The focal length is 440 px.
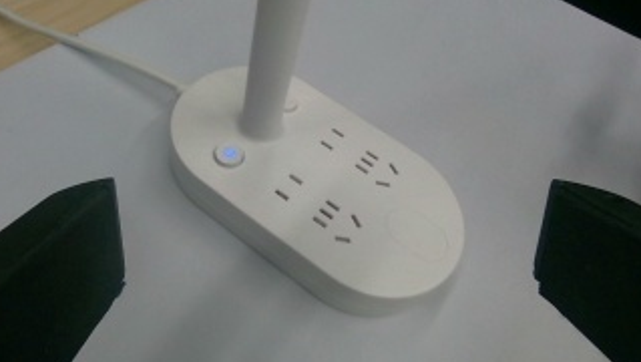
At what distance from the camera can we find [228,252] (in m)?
0.235

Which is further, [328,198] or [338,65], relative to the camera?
[338,65]

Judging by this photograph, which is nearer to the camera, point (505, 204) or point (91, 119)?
point (91, 119)

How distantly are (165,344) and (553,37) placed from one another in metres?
0.430

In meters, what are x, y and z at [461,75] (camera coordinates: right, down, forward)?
(0.115, -0.087, 0.364)

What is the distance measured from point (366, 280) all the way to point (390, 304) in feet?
0.063

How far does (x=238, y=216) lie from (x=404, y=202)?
9.0 cm

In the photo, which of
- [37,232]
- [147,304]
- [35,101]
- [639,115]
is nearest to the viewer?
[37,232]

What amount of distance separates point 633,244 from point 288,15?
0.145 meters

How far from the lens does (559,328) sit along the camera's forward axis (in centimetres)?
26.1

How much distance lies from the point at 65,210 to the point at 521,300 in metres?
0.259

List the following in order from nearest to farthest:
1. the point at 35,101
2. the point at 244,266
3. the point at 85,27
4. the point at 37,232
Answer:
the point at 37,232 < the point at 244,266 < the point at 35,101 < the point at 85,27

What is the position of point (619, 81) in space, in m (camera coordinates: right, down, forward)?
(0.271, -0.091, 0.412)

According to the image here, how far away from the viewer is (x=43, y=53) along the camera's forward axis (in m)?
0.278

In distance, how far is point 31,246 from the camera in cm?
6.0

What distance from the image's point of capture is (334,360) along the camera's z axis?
21.9 cm

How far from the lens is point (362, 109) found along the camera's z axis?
0.318 meters

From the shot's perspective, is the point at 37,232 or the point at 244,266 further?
the point at 244,266

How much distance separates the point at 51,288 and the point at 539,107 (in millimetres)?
379

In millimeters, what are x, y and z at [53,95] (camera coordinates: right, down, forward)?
(-169, -54, 261)

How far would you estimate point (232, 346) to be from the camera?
8.30 inches

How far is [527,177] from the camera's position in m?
0.319

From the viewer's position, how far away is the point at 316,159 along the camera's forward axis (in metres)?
0.245
